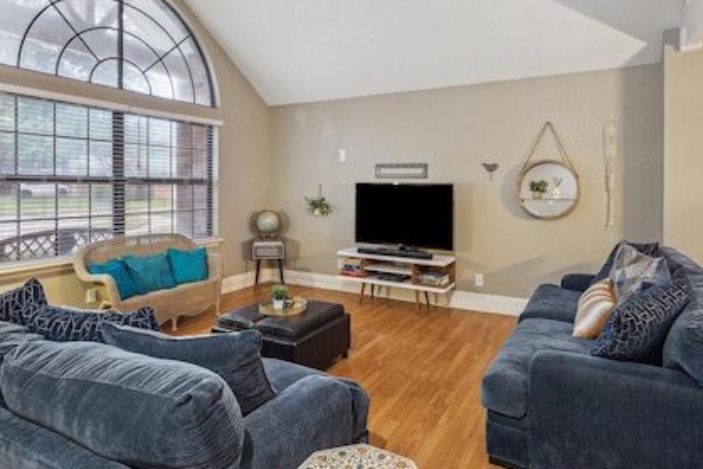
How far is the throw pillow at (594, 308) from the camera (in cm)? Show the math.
Edges: (609, 279), (577, 338)
Physical span ≈ 37.6 cm
Apparent span = sqrt((609 - 577)^2 + (338 - 279)^2) = 67 px
Focal length ≈ 450 px
Depth = focal length * physical span / apparent span = 450 * 37.6 / 67 = 252.5 cm
